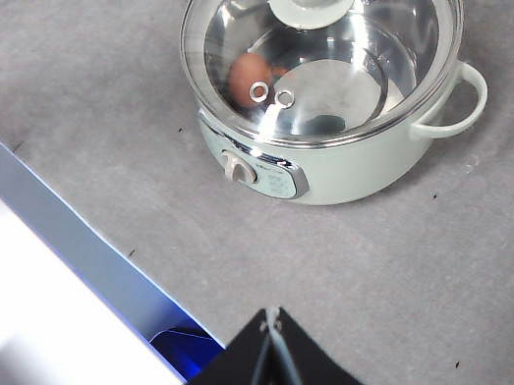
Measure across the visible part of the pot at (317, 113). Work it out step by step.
Physical size: about 23.3 cm
Opposite edges: (198, 102), (485, 102)
Apparent size = 485 - 198 = 287 px
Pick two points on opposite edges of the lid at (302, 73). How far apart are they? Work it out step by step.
Physical size: about 21.8 cm
Opposite edges: (187, 73), (448, 73)
Apparent size = 448 - 187 = 261 px
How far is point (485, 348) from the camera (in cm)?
40.3
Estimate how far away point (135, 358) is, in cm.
44.7
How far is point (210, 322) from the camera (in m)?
0.451
